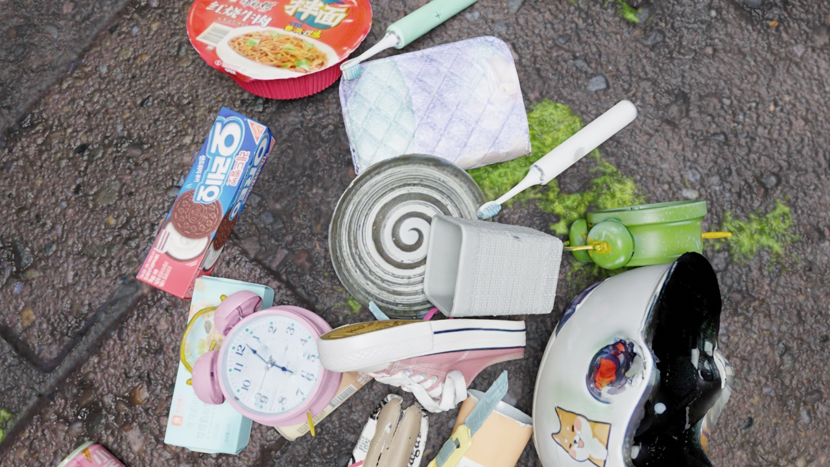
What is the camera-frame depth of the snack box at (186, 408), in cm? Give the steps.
Edges: (234, 280), (204, 453)
True span parallel to the image plane: about 18.6 cm
Span in pixels = sqrt((234 - 204)^2 + (453 - 280)^2) = 176 px
Focal length: about 600 px
Depth = focal length * true span / span in pixels = 600 * 18.6 / 176 = 63.4 cm
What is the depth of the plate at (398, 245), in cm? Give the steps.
Edges: (434, 156), (363, 305)
True span parallel to the image plane: about 17.7 cm
Span in pixels = sqrt((434 - 363)^2 + (305 - 156)^2) = 165 px
Depth = focal length * true span / span in pixels = 600 * 17.7 / 165 = 64.4 cm
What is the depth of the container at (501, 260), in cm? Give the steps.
Edges: (425, 266), (560, 266)
True span parallel to the image plane: about 13.7 cm
Span in pixels = 560 - 425 = 135 px
Depth = focal length * true span / span in pixels = 600 * 13.7 / 135 = 60.9 cm
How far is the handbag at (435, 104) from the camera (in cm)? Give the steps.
Edges: (345, 131), (521, 92)
True span parallel to the image plane: about 19.8 cm
Span in pixels = sqrt((521 - 345)^2 + (131 - 92)^2) = 180 px
Depth = focal length * true span / span in pixels = 600 * 19.8 / 180 = 66.0 cm
